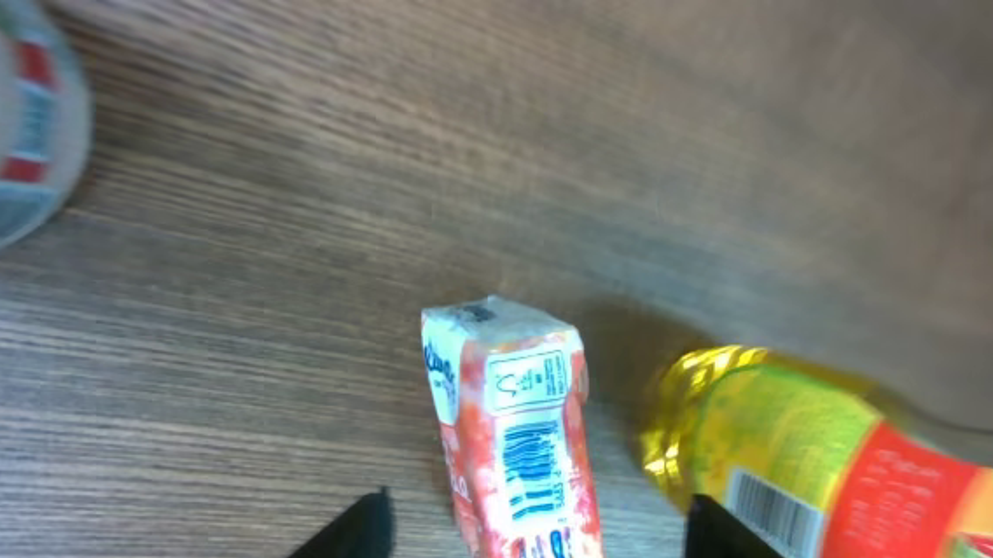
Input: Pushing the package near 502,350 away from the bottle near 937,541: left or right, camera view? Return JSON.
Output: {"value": "left"}
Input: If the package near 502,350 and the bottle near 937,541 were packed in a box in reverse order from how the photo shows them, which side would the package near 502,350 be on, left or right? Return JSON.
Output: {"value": "right"}
